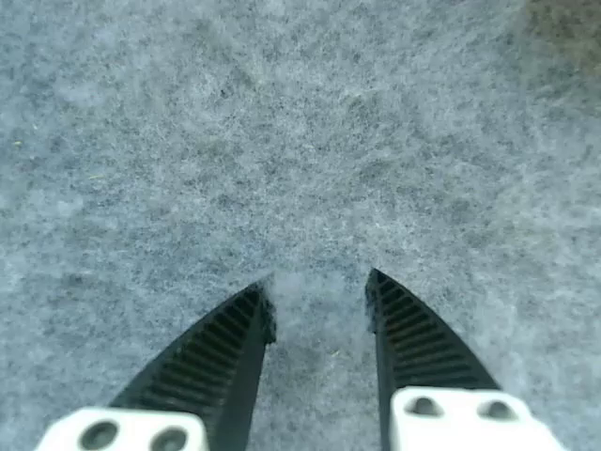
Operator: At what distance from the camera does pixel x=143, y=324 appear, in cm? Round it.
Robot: 13cm
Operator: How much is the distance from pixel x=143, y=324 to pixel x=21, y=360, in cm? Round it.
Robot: 4cm
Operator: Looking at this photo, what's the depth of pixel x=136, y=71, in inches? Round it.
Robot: 5in
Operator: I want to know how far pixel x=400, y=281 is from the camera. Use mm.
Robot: 130mm
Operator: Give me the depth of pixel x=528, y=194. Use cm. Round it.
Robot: 13cm
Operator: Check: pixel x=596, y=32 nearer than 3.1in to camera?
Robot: no
